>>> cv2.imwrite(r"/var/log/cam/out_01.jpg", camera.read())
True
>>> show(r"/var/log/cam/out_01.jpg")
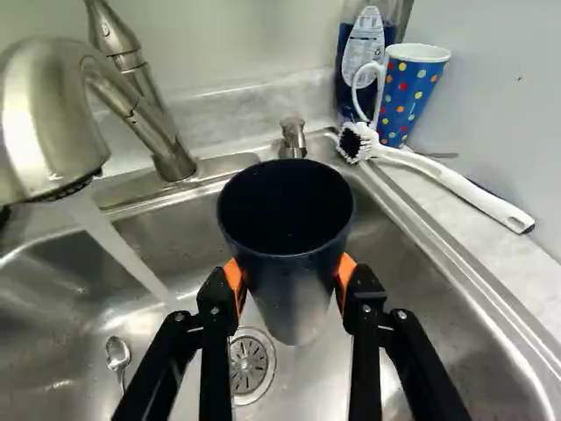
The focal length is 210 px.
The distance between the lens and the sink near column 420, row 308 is 28.1 centimetres.
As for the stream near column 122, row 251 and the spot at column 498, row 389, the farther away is the spot at column 498, row 389.
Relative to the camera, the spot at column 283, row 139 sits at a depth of 37.4 centimetres.
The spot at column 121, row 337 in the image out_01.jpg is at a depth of 36.9 centimetres.
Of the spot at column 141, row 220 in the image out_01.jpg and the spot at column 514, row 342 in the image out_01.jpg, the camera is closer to the spot at column 514, row 342 in the image out_01.jpg.
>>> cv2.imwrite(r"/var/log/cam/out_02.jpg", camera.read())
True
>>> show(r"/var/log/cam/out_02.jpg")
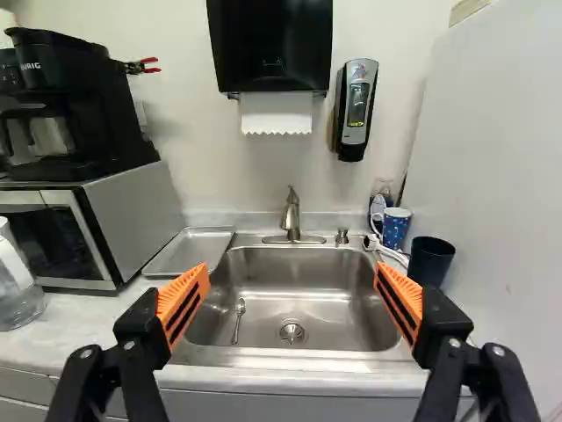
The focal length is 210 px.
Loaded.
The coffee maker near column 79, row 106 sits 52.6 centimetres from the camera.
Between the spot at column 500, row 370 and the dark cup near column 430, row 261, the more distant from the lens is the dark cup near column 430, row 261.
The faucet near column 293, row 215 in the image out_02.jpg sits 63.5 centimetres from the camera.
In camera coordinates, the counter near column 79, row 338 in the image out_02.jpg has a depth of 47.8 centimetres.
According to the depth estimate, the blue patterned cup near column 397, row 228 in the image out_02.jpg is 73.3 centimetres from the camera.
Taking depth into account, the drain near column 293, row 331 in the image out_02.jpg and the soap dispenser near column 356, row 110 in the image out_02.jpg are 77.3 centimetres apart.
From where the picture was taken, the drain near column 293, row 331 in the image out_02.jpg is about 73.6 centimetres away.
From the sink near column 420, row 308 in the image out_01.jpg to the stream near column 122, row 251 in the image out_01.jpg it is 33.7 centimetres.
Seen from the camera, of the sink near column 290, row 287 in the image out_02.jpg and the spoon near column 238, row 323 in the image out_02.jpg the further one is the sink.
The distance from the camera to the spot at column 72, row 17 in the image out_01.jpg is 24.1 centimetres.
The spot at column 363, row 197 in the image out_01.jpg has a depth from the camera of 33.6 centimetres.
